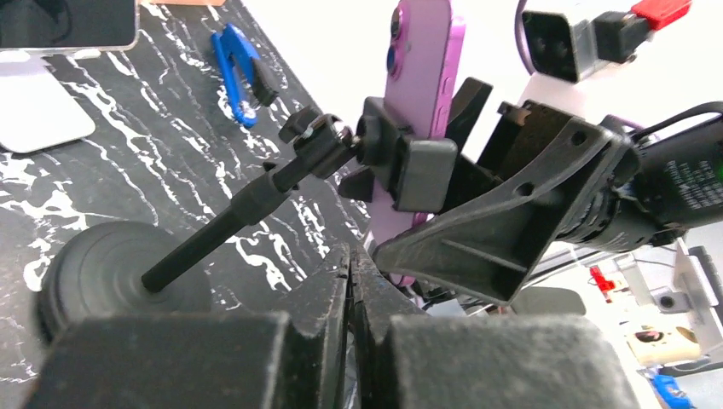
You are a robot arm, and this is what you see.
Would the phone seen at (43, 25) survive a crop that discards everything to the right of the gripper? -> yes
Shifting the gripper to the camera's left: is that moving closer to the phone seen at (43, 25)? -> yes
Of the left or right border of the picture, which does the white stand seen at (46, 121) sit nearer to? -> left
